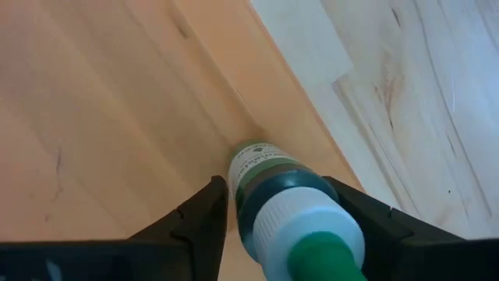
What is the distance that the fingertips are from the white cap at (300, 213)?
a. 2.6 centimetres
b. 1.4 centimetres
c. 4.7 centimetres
c

